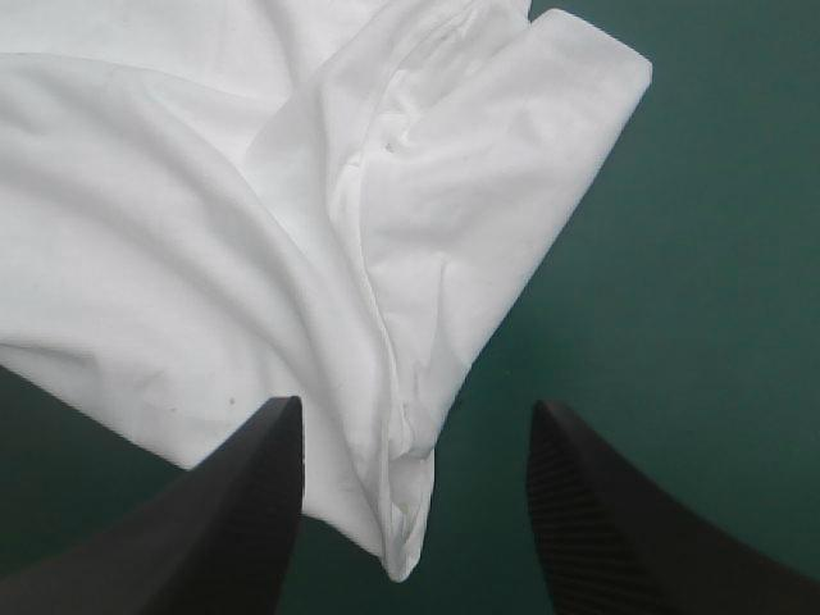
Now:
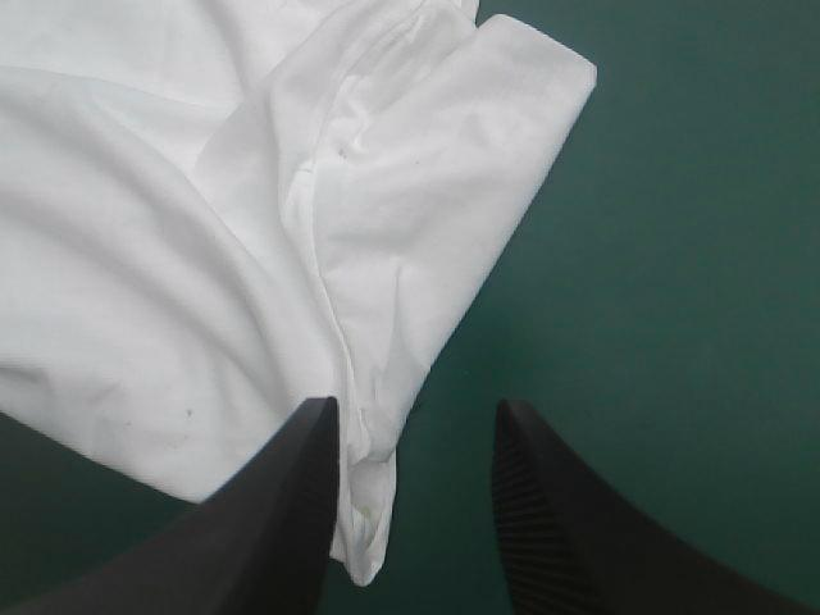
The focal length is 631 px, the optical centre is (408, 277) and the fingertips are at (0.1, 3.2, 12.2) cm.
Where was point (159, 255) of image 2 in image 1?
[207, 245]
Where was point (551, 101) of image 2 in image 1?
[605, 98]
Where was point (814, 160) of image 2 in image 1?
out of view
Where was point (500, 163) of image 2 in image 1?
[550, 160]
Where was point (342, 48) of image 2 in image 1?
[393, 42]
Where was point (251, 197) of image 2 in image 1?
[299, 190]
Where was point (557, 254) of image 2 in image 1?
[605, 254]
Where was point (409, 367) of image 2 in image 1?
[451, 364]
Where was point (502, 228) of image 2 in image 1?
[549, 227]
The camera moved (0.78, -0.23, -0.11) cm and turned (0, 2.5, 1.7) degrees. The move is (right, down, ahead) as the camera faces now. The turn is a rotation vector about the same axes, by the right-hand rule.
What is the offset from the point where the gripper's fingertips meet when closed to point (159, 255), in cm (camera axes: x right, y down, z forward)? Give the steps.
In image 1: (207, 245)
Lens distortion: small
Corrected for the turn = (207, 245) rotated by (0, -2.5, -1.7) degrees = (175, 251)
Shift in x = 175 - 159 = 16 px
Pixels from centre = 175 - 408 = -233 px
Depth = (focal length * move right - pixels from centre * move ahead) / shift = (631 * 0.78 - (-233) * (-0.11)) / 16 = (492.18 - 25.63) / 16 = 466.55 / 16 = 29.2 cm
Right of the camera = (x - centre x) * depth / focal length = (159 - 408) * 29.2 / 631 = -11.5 cm
Down from the camera = (y - centre y) * depth / focal length = (255 - 277) * 29.2 / 631 = -1.0 cm
Offset = (right, down, depth) - fingertips = (-11.5, -1.0, 29.2) - (0.1, 3.2, 12.2) = (-11.6, -4.2, 17.0) cm
Between the fingers? no
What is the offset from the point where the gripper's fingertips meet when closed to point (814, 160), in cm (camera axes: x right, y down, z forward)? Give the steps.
In image 1: out of view, so can't triangulate
Estimated depth: about 28.4 cm
Right of the camera: about 18.0 cm
Down from the camera: about -5.2 cm
Offset = (right, down, depth) - fingertips = (18.0, -5.2, 28.4) - (0.1, 3.2, 12.2) = (17.9, -8.4, 16.2) cm
Between the fingers? no
